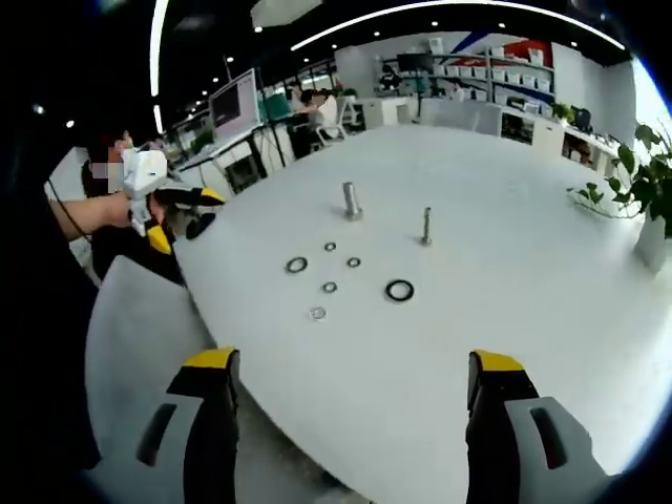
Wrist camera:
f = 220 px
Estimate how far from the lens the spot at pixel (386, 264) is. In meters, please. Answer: Somewhere near 0.295 meters.
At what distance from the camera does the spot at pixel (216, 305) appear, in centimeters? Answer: Its depth is about 29.4 centimeters.
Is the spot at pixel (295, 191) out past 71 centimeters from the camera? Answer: no
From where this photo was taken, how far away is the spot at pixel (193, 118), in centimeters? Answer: Looks like 270.3 centimeters.
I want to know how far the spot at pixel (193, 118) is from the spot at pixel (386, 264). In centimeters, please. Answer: The distance is about 440.2 centimeters.
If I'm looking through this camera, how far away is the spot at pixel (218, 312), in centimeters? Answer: It's roughly 28.4 centimeters from the lens.
